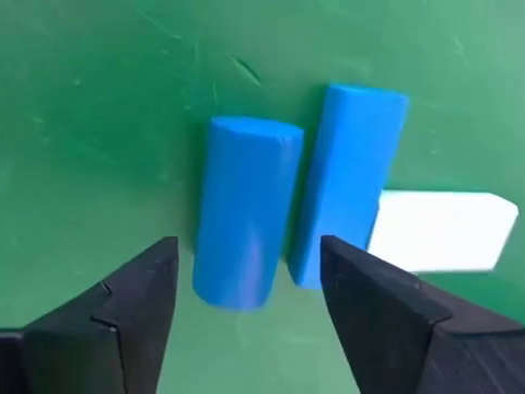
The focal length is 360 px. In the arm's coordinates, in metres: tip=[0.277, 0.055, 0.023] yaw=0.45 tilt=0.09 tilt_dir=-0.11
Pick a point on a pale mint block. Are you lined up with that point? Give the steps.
Pale mint block: pixel (439, 229)
Going straight down, the gripper lands at: (252, 237)
Offset right in the image ~ 0.079 m
Offset up in the image ~ -0.009 m (measured in the arm's xy plane; from this camera angle, the point appears above the landing spot)
Image right, in the arm's axes = (cos(yaw), sin(yaw)) = (cos(0.45), sin(0.45)) = (0.900, 0.435)
Image up, in the arm's axes = (-sin(yaw), cos(yaw)) = (-0.435, 0.900)
Move = offset right * image right + offset up * image up = 0.079 * (0.900, 0.435) + (-0.009) * (-0.435, 0.900) = (0.075, 0.026) m
Goal = tip + move = (0.277, 0.055) + (0.075, 0.026) = (0.352, 0.081) m
Length of the move = sqrt(0.075**2 + 0.026**2) = 0.079 m
Lined up (within 0.02 m)? 0.079 >= 0.02, so no
